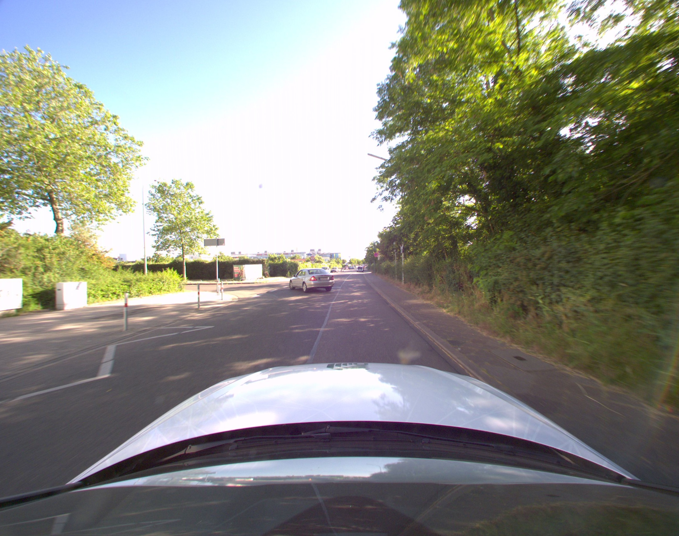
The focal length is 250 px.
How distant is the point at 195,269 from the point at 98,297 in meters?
25.5

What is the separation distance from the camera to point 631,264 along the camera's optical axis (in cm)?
323

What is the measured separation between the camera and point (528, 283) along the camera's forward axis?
194 inches

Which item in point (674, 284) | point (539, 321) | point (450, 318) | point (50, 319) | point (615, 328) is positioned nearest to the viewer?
point (674, 284)

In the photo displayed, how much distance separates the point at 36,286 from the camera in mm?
9705

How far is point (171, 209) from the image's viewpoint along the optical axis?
2574 centimetres

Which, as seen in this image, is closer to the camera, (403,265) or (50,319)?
(50,319)

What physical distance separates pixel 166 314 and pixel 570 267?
10678 mm

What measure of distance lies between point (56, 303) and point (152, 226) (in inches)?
825

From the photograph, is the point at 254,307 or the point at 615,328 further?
the point at 254,307

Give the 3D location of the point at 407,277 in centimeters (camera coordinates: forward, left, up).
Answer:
(1577, -390, -64)

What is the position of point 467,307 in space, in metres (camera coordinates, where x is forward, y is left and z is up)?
(6.89, -3.35, -1.09)

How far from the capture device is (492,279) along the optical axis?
6.22 m

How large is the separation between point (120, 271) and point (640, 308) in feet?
70.7

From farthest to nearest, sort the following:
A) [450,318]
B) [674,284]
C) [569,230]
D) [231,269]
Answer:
[231,269]
[450,318]
[569,230]
[674,284]

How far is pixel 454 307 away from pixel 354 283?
43.6 ft

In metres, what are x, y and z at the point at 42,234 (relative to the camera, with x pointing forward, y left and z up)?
(14.51, 17.23, 1.81)

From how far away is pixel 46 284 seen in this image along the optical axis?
1018 cm

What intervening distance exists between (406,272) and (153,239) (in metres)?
26.9

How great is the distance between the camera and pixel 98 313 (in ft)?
29.3

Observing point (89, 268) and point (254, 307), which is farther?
point (89, 268)

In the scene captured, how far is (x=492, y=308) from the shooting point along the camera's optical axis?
593cm

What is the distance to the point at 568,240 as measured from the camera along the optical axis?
4.25m
